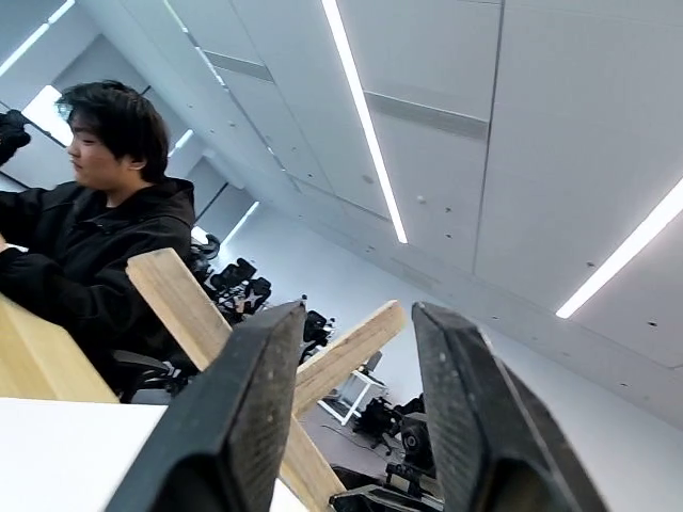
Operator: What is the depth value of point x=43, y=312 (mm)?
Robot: In this image, the depth of point x=43, y=312 is roughly 652 mm.
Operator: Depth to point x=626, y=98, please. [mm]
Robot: The camera is separated from point x=626, y=98 by 1501 mm.
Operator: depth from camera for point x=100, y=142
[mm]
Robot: Along the camera's viewing axis, point x=100, y=142 is 809 mm out.
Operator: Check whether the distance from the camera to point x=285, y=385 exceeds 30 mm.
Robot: yes
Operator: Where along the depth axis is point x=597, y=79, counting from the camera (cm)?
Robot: From the viewpoint of this photo, point x=597, y=79 is 151.6 cm away.
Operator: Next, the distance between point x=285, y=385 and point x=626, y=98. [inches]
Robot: Measured point to point, point x=285, y=385 and point x=626, y=98 are 83.6 in apart.
